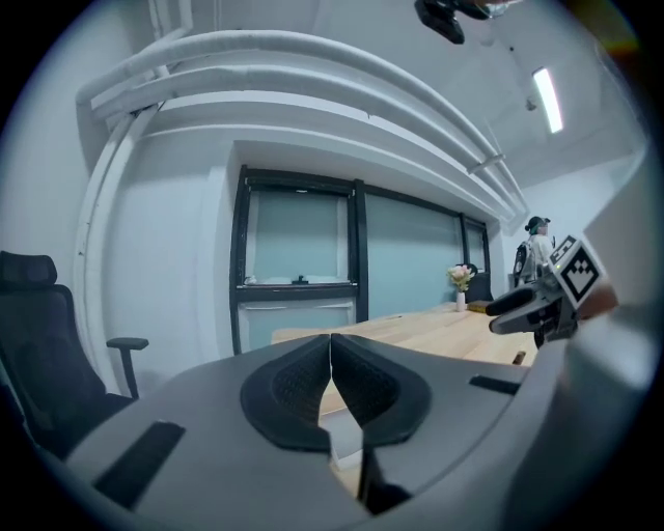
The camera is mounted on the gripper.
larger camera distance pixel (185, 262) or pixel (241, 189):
pixel (241, 189)
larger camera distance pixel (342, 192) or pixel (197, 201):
pixel (342, 192)
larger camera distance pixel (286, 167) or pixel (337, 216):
pixel (337, 216)
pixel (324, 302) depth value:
1.15 metres
